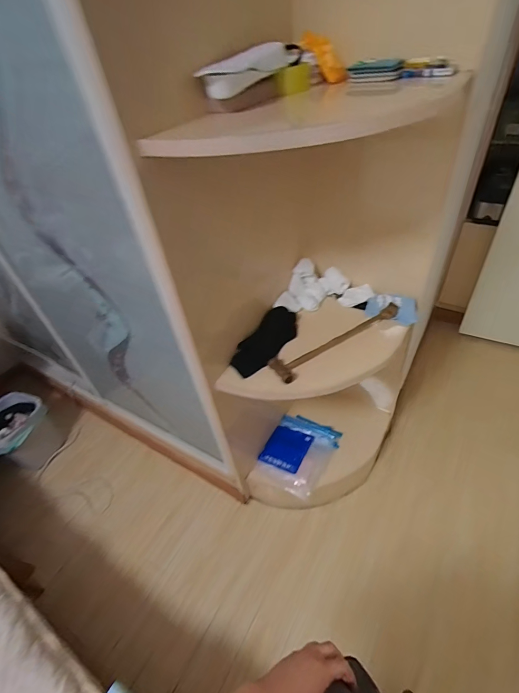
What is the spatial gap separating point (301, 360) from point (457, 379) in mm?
1399

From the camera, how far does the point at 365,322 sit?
42.07 inches

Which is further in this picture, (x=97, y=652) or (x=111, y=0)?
(x=97, y=652)

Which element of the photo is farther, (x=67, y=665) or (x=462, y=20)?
(x=462, y=20)

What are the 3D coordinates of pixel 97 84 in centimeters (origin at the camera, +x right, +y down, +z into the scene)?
(-23.6, -38.3, 50.5)

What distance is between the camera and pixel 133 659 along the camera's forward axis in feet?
3.92

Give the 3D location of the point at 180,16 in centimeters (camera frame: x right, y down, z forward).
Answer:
(-14.5, -61.3, 63.8)

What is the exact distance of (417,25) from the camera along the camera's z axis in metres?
1.07

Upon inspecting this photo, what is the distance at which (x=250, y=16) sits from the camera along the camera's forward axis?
29.27 inches

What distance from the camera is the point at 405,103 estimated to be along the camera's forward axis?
2.529 feet

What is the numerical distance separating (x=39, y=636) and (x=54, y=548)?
750 mm

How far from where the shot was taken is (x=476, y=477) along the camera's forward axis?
1.41 metres

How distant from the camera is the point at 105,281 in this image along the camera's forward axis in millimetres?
1069

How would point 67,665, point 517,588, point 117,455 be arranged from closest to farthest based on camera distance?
point 67,665, point 517,588, point 117,455

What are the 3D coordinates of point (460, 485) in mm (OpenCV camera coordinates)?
(808, 557, 1380)

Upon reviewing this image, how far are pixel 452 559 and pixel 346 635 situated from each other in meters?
0.45

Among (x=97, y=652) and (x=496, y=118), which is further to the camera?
(x=496, y=118)

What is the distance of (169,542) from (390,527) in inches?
35.56

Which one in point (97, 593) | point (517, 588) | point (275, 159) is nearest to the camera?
point (275, 159)

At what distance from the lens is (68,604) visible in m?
1.33

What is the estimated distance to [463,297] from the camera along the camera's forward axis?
74.47 inches

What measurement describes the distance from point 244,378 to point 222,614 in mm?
893

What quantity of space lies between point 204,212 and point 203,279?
189 millimetres
